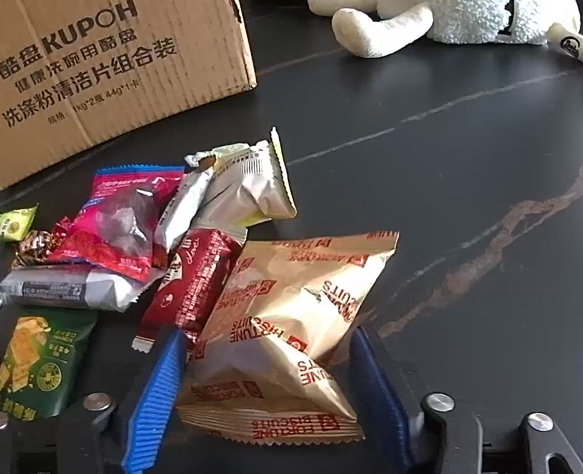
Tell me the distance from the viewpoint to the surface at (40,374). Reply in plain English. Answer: About 123mm.
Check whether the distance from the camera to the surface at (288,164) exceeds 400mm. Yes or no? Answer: no
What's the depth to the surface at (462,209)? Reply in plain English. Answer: Its depth is about 163mm.
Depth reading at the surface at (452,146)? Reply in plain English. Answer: Somewhere near 191mm.
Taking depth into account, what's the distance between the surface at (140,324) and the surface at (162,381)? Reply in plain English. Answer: I get 51mm.
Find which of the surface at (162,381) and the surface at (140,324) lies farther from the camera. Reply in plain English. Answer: Farther: the surface at (140,324)
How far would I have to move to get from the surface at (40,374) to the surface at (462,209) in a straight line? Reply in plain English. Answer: Roughly 210mm.
